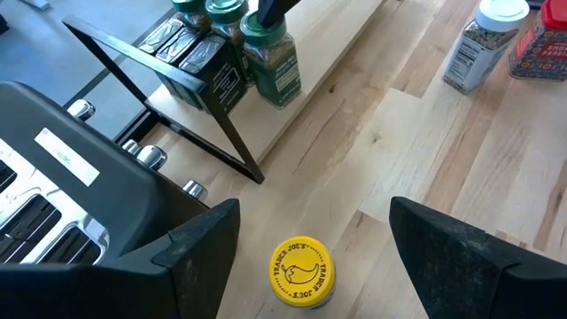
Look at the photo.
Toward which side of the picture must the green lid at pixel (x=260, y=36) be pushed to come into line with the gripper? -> Right
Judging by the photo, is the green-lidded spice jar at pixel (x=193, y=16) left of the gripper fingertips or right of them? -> Left
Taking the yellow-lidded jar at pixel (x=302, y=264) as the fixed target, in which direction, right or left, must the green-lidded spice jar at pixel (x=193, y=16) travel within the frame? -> Right
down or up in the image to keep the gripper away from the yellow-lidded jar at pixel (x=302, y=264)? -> Up
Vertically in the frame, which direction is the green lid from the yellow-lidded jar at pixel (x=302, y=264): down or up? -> Up
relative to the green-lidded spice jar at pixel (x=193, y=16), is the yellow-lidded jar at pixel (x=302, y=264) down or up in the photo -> Down
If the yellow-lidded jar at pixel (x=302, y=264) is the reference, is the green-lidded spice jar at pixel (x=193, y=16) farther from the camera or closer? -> Farther
